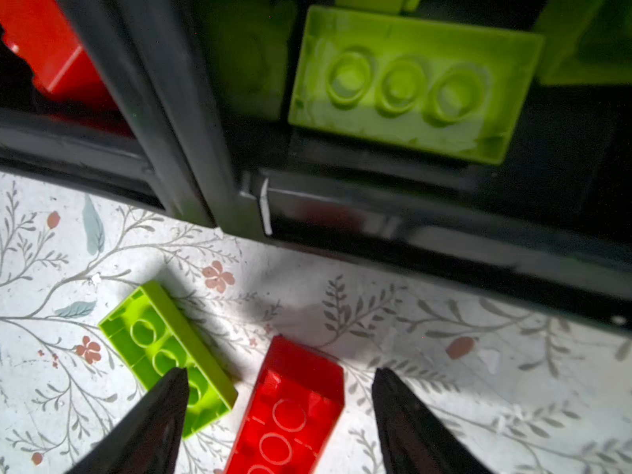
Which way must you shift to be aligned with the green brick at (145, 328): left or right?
Left

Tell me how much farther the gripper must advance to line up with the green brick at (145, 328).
Roughly 1.1 inches

